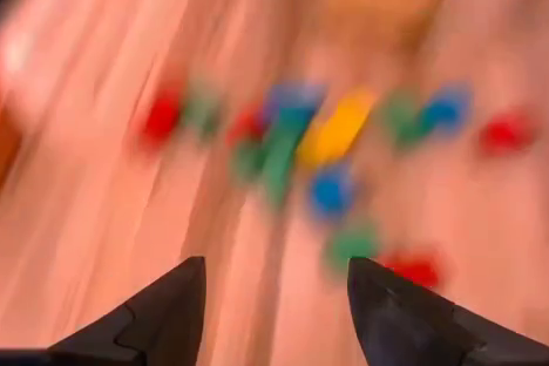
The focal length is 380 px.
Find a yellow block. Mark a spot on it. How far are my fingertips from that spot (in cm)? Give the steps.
Where the fingertips would meet: pixel (281, 276), depth ≈ 11.0 cm
Yellow block: pixel (329, 140), depth ≈ 35.0 cm
Forward = object depth − fingertip depth = 35.0 − 11.0 = 24.0 cm
Right of the fingertips ≈ 6.6 cm
Down from the fingertips ≈ -8.3 cm
Straight-line distance = √(forward² + right² + down²) = √(24.0² + 6.6² + (-8.3)²) = 26.2 cm
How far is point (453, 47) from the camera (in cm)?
42.5
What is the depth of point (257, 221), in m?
0.337
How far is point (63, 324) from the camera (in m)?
0.305
